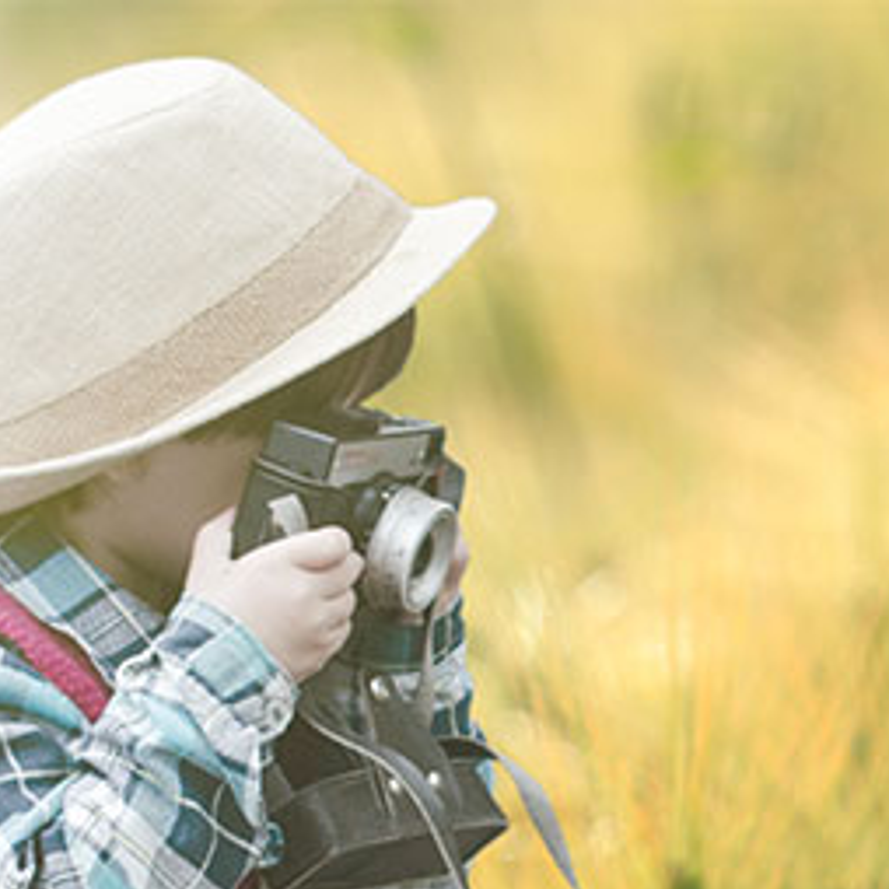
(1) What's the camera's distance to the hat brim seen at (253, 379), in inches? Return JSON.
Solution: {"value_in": 57.2}
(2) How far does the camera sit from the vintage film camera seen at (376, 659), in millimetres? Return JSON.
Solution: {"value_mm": 1474}
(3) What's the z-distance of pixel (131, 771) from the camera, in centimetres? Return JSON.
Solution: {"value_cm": 137.1}
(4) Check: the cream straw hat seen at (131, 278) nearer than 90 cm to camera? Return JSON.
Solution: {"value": false}
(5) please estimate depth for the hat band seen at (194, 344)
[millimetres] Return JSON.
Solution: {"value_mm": 1456}
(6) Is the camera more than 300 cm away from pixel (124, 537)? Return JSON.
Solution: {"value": false}
